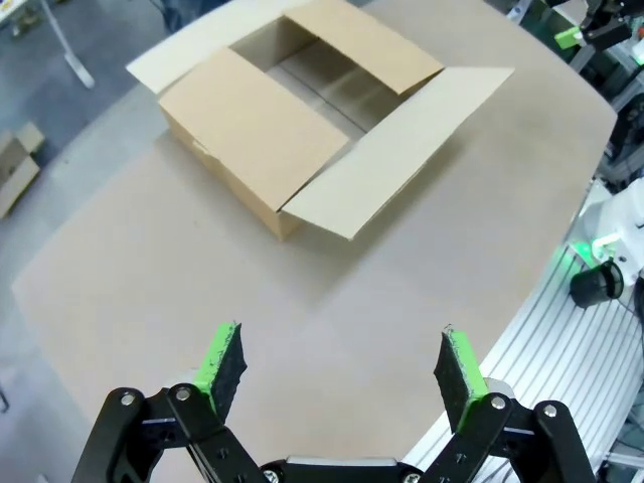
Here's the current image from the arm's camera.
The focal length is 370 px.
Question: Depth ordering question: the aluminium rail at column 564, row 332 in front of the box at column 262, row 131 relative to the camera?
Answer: No

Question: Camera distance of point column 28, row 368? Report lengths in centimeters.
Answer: 112.5 centimeters

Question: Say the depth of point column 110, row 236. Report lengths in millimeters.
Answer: 489 millimeters

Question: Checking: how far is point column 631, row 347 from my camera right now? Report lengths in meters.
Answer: 0.625 meters

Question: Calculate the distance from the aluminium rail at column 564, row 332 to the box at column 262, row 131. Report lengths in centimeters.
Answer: 69.0 centimeters

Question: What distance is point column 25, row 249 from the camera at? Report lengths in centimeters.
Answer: 134.3 centimeters

